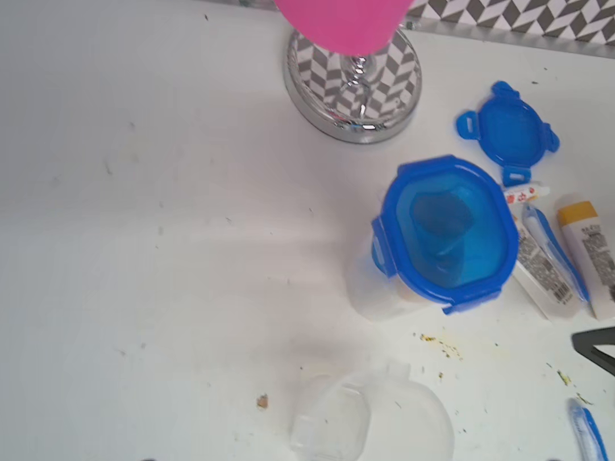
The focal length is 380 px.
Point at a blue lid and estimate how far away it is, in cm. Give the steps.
Position in the image: (514, 137)
Edges: (482, 106), (534, 163)
Size in pixels = √((534 - 482)² + (163 - 106)²) = 77 px
Physical size ≈ 8.4 cm
Depth = focal length × physical size / size in pixels = 380 × 8.4 / 77 = 41.5 cm
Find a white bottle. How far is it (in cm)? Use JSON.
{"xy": [578, 220], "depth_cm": 40.6}
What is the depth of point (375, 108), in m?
0.390
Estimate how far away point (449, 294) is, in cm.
21.5
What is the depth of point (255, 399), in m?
0.315
